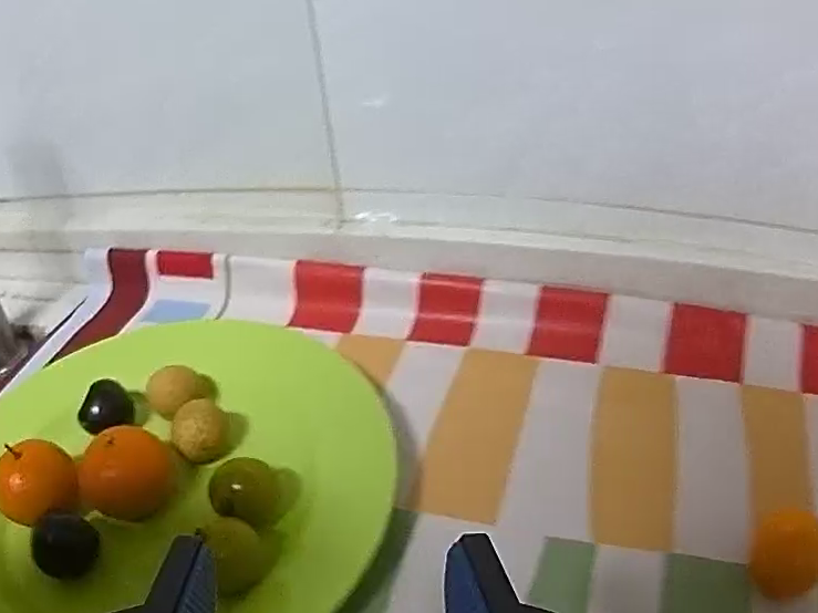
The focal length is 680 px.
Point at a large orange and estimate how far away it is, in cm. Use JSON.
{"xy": [126, 465], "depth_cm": 26.4}
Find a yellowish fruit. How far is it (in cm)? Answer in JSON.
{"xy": [790, 544], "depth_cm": 19.5}
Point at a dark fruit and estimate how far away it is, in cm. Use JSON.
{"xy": [64, 544], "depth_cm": 24.3}
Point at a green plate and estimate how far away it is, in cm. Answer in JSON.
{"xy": [304, 409], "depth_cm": 30.5}
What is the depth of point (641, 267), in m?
0.316
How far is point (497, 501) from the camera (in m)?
0.264
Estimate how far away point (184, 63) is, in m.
0.346
